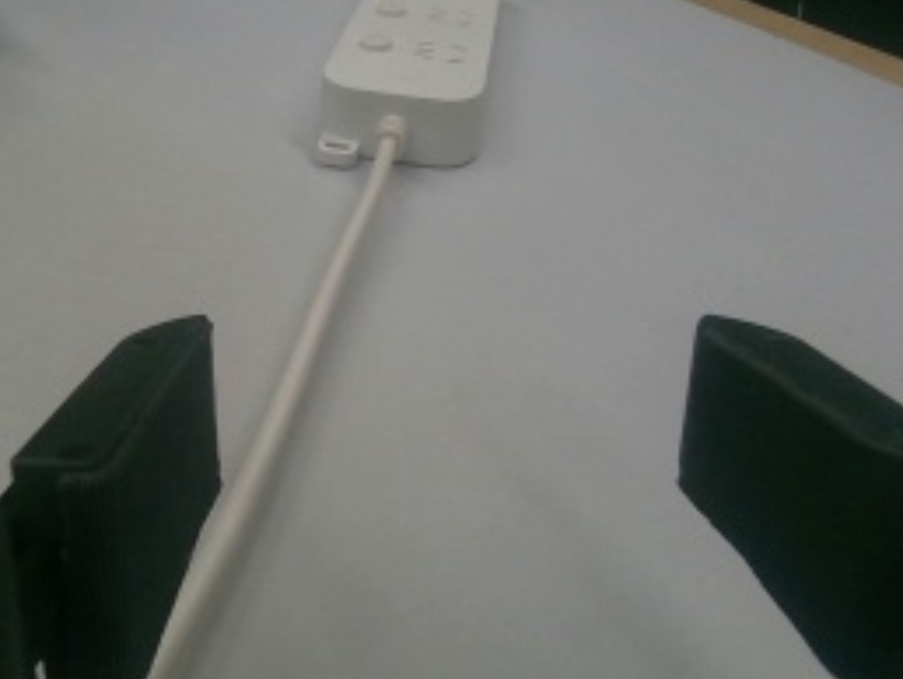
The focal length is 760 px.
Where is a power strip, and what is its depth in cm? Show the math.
Location: (411, 57)
Endpoints: (338, 47), (487, 67)
Size in the image = sqrt((487 - 338)^2 + (67 - 47)^2) = 150 px
Real size: about 6.4 cm
Depth = focal length * real size / size in the image = 760 * 6.4 / 150 = 32.4 cm
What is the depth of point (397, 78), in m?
0.306
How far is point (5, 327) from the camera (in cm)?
23.4
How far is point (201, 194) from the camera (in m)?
0.293
